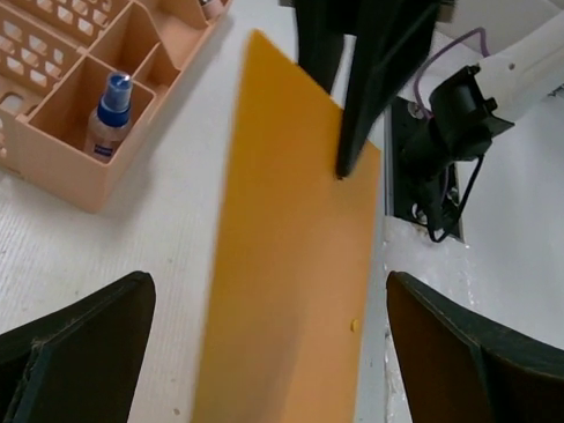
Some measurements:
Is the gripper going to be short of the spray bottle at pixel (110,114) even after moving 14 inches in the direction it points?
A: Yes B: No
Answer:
B: No
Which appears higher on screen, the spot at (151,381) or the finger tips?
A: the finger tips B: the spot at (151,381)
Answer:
A: the finger tips
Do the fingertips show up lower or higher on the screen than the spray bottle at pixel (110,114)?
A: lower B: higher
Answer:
A: lower
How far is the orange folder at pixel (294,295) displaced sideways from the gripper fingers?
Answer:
0.3 inches right
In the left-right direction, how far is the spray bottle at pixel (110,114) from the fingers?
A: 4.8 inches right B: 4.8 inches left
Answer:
B: 4.8 inches left
